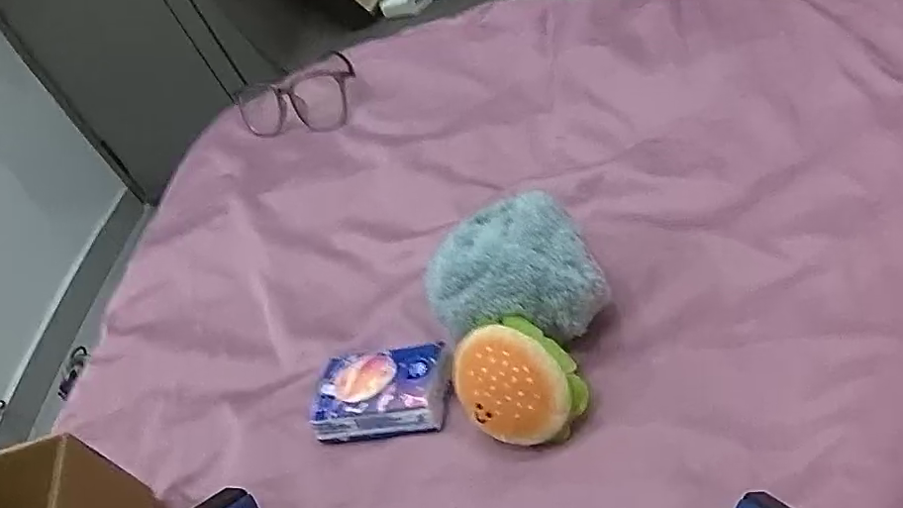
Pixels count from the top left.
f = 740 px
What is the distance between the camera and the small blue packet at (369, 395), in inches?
The small blue packet at (369, 395) sits about 14.9 inches away.

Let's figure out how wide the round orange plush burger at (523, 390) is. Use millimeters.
That'd be about 63 millimeters.

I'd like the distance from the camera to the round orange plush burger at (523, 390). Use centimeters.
Its depth is about 32.2 centimeters.

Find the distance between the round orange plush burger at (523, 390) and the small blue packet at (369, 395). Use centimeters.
approx 9.5 centimeters

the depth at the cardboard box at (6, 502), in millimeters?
I'd say 392 millimeters.

